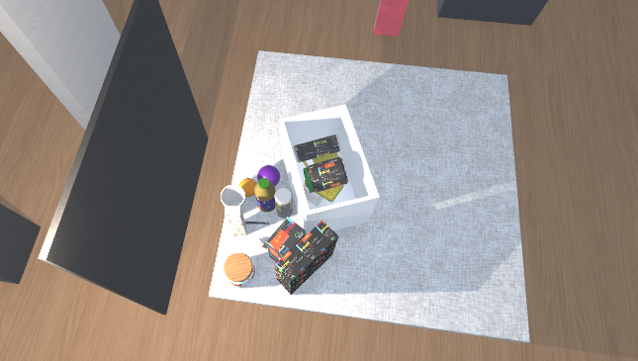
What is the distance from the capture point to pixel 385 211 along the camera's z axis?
1429 millimetres

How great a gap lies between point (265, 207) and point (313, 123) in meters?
0.293

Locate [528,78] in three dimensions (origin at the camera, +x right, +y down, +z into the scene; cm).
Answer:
(118.7, -58.0, 263.4)

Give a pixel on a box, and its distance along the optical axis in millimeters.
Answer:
[306,257], 1152 millimeters

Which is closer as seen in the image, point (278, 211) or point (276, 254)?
point (276, 254)

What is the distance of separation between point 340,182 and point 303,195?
113 millimetres

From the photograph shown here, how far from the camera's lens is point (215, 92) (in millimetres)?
2499

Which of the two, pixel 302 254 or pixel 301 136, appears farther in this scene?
pixel 301 136

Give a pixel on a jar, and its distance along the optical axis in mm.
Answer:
(239, 270), 1235 mm

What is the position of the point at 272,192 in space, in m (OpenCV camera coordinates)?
(-0.135, 0.035, 1.298)

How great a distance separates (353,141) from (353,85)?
392mm

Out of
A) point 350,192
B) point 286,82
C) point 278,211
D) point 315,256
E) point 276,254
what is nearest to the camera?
point 315,256

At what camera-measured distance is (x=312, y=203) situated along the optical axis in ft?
4.657

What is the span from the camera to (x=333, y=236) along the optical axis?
46.36 inches

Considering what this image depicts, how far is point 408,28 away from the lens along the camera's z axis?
274.3 centimetres

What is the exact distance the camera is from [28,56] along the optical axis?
1777 millimetres

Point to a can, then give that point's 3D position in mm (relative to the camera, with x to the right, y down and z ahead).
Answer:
(284, 202), at (-99, 62, 1280)

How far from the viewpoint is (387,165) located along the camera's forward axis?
1491 millimetres

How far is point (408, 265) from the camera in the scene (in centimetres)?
136.6

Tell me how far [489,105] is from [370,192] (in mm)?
643
